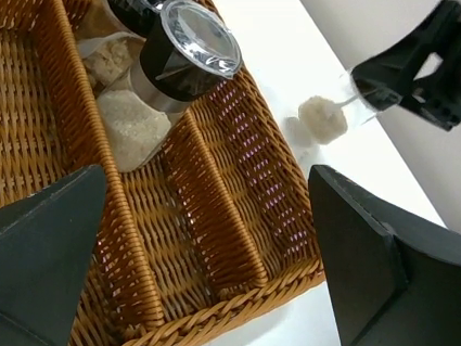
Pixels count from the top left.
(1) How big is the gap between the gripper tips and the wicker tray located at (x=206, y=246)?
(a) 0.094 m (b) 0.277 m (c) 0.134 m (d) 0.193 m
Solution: d
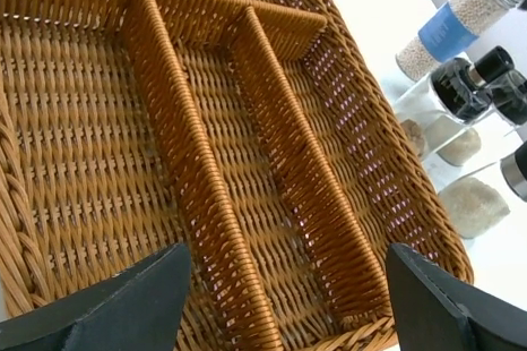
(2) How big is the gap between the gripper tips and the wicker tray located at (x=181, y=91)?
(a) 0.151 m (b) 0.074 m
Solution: a
